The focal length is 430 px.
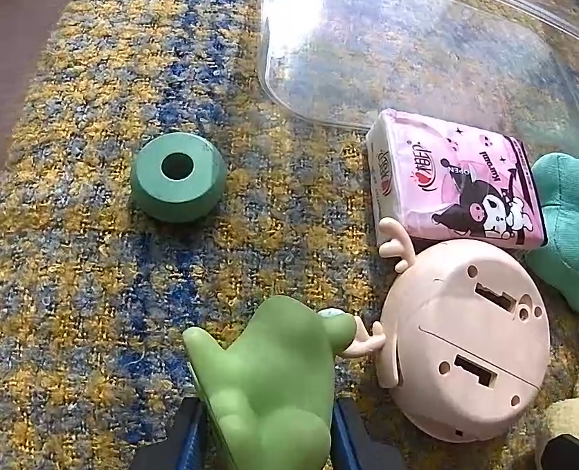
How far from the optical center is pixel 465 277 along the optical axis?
0.412 feet

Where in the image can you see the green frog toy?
[271, 386]

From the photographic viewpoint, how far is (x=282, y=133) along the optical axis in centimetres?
16.7

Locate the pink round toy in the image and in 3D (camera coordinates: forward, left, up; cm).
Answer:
(469, 341), at (11.9, -5.6, -3.1)

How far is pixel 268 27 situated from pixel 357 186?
0.093 meters

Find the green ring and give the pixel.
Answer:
[178,176]

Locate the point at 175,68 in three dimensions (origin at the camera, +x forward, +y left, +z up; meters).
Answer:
(0.170, 0.048, 0.074)

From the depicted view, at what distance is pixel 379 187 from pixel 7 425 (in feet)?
0.516

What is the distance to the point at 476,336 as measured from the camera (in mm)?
120

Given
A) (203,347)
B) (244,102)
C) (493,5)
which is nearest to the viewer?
(203,347)

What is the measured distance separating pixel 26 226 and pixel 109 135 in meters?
0.047

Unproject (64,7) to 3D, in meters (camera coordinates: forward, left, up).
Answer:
(0.176, 0.113, 0.123)

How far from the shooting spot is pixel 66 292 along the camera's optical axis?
0.129 m

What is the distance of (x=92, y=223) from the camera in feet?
0.457

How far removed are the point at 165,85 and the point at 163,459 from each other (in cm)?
14.4

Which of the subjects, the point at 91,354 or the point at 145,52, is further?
the point at 145,52

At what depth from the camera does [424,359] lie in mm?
116

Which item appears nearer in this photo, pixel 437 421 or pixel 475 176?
pixel 437 421

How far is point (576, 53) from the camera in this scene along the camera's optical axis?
25.8 centimetres

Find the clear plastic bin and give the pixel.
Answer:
(444, 19)

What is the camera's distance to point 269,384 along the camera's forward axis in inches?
3.47
